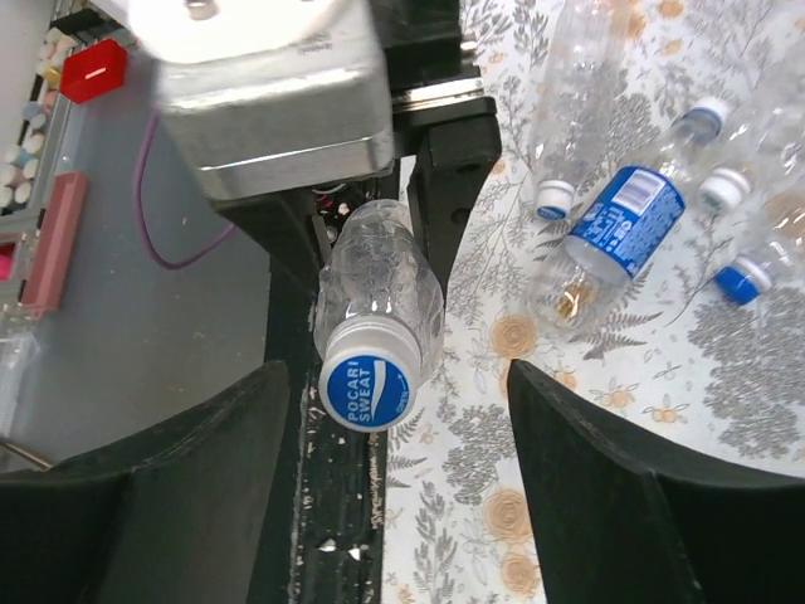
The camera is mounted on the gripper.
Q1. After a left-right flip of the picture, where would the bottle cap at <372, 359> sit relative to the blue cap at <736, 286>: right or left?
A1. Right

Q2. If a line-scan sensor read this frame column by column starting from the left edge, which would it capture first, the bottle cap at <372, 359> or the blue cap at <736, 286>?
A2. The bottle cap

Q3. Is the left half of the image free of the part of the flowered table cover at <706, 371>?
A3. Yes

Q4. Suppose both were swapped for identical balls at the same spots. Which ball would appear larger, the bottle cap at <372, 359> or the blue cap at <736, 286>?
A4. The bottle cap

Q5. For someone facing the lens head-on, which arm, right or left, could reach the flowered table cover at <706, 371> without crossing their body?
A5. Left

